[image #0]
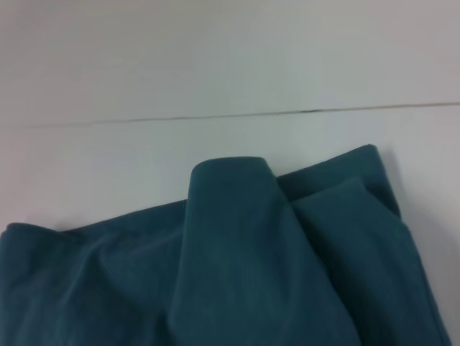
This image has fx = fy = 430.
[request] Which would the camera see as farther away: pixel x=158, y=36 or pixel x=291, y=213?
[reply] pixel x=158, y=36
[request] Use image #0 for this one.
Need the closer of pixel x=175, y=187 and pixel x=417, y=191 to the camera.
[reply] pixel x=417, y=191
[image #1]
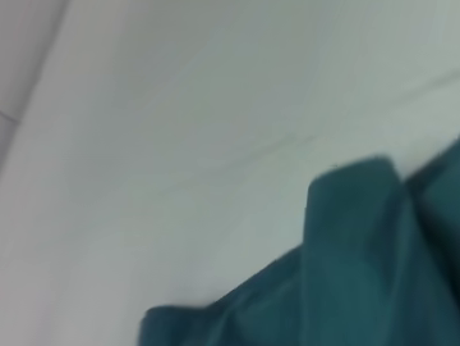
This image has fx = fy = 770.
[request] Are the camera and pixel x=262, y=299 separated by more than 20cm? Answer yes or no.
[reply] yes
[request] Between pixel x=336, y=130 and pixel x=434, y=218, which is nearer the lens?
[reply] pixel x=434, y=218
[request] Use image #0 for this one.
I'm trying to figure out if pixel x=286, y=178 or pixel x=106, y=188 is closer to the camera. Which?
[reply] pixel x=286, y=178
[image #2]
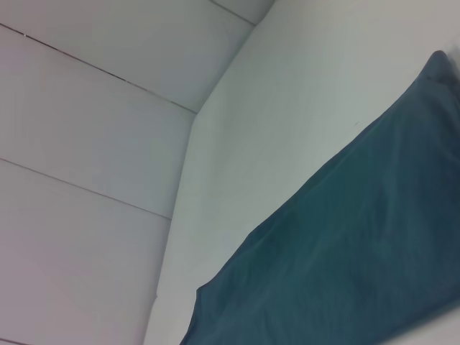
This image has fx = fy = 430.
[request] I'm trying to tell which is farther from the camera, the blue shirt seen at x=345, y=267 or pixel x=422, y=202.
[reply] the blue shirt seen at x=345, y=267
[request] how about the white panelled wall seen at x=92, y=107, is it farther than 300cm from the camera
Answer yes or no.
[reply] no
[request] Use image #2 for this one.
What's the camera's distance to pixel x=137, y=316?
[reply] 101.1cm
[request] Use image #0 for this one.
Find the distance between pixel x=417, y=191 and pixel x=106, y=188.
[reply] 23.4cm
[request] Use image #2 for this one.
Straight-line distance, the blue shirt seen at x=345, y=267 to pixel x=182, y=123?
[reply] 100.9cm
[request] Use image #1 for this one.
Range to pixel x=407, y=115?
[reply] 45.2cm
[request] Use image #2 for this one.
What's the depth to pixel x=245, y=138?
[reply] 85.2cm
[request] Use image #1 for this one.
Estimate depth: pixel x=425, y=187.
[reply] 38.4cm
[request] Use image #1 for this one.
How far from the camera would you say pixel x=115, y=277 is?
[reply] 64.3cm
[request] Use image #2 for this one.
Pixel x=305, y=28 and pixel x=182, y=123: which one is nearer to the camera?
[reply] pixel x=305, y=28
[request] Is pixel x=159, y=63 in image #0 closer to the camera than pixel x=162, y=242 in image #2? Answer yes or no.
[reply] yes
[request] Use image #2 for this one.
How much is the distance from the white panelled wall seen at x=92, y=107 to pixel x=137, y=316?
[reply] 58.6cm
